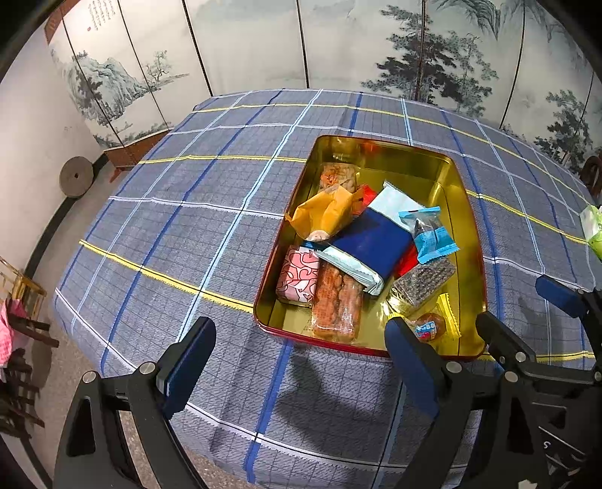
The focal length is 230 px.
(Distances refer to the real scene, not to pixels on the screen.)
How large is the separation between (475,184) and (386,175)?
0.15 m

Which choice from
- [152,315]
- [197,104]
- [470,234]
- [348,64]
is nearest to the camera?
[470,234]

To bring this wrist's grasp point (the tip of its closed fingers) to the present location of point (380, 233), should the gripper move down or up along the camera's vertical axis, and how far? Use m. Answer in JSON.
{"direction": "up", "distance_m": 0.054}

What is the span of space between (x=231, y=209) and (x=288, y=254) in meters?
0.12

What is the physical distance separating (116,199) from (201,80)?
3.129 feet

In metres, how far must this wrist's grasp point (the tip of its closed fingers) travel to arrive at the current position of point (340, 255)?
0.07

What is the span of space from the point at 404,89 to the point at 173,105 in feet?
4.16

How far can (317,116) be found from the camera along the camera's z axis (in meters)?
0.39

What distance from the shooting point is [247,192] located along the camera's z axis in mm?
290

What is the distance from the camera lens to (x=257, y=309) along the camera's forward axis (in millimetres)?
156

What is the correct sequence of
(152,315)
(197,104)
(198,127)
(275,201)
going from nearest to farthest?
1. (152,315)
2. (275,201)
3. (198,127)
4. (197,104)

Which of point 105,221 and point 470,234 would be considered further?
point 105,221

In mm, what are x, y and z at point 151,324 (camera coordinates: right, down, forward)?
(-161, 74, 206)

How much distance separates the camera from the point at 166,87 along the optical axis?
912 millimetres

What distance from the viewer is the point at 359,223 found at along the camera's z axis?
20.2cm

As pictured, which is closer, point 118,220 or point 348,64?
point 118,220

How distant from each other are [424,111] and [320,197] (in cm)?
45.1

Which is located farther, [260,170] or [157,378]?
[260,170]

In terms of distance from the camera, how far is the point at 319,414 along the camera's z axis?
153 mm

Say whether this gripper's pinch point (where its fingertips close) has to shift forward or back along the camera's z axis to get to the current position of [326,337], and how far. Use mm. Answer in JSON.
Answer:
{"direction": "forward", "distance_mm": 42}

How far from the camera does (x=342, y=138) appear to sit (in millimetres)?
258

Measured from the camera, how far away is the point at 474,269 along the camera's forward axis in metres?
0.16

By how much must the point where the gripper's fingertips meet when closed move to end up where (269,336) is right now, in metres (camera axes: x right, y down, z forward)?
(-0.026, 0.036, 0.062)

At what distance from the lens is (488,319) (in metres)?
0.10

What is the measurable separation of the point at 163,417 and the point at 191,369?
1.19 inches

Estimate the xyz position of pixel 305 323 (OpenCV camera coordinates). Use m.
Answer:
(0.004, 0.058, 0.194)

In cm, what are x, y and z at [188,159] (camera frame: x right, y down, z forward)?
(-20.5, -17.7, 36.3)
